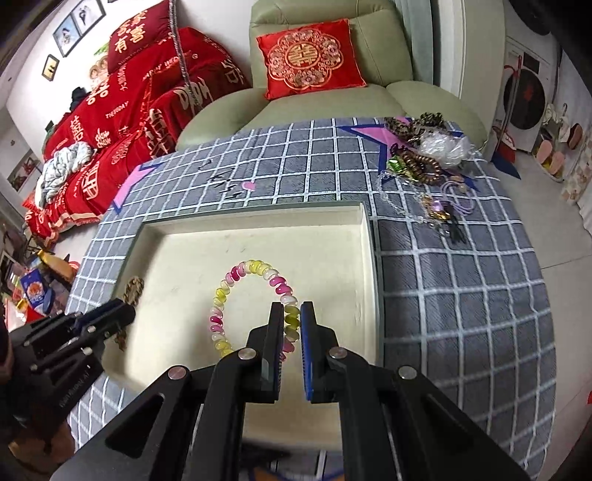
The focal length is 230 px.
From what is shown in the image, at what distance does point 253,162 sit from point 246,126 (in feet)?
1.38

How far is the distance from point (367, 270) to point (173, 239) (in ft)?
0.81

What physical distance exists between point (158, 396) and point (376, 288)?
6.16 inches

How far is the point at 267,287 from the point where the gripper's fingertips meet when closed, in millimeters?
89

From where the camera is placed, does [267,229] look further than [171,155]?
No

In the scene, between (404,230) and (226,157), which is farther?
(226,157)

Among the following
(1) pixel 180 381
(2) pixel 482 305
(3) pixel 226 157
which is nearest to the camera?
(1) pixel 180 381

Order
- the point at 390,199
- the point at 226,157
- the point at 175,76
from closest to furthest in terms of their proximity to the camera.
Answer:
the point at 390,199 → the point at 226,157 → the point at 175,76

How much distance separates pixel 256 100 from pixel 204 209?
2.298ft

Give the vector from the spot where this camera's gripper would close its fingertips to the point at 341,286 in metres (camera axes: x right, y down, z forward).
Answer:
(0.046, -0.006, 0.073)

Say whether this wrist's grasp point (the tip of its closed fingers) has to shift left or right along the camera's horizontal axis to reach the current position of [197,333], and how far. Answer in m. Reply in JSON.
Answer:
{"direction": "left", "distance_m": 0.094}

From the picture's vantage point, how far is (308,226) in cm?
24.4

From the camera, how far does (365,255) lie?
206mm

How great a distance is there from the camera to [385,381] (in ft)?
0.22

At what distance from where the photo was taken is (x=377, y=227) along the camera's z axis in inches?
8.98

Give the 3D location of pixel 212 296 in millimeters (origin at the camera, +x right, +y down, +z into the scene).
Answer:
(-80, 45, 223)

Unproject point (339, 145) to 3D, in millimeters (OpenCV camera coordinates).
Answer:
(75, -164, 315)

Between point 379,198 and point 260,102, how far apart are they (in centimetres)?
76.7

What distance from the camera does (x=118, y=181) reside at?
95.1 centimetres

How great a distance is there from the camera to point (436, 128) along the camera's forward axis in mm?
238

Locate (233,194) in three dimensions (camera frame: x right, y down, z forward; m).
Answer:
(-0.079, -0.081, 0.304)

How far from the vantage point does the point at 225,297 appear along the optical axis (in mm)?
150

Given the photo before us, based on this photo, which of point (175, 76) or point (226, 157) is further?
point (175, 76)

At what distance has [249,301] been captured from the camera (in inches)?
8.35

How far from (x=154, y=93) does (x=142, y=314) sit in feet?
3.23

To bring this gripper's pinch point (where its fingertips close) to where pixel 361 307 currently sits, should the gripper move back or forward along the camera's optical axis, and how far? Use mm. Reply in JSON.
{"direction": "forward", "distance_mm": 59}

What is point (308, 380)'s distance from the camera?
2.77 inches
